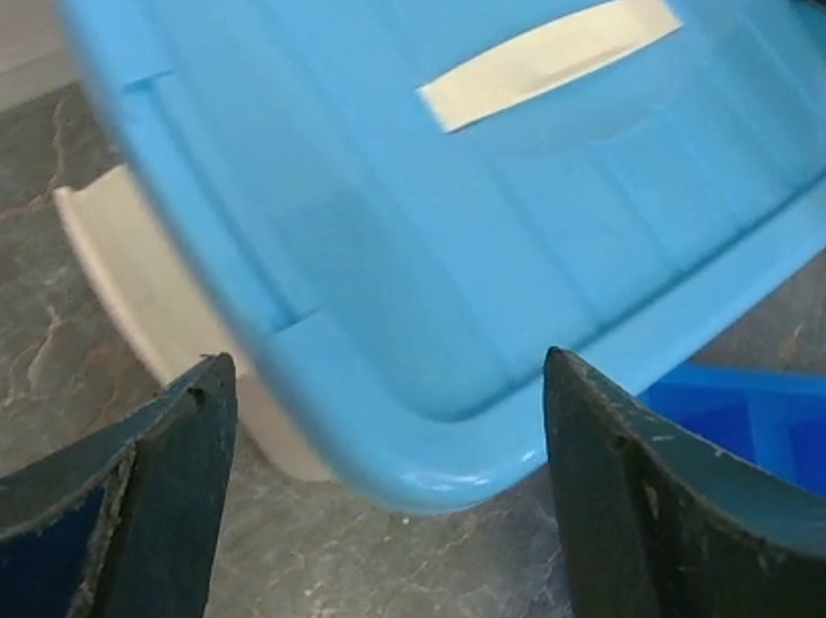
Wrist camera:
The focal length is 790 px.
Question: how far do I still have to push forward to be even with the blue lid at pixel (262, 3)
Report lengths in inches.
Answer: 6.4in

Question: Is the target, the blue lid at pixel (262, 3), left or right of where the fingers are?
Answer: left

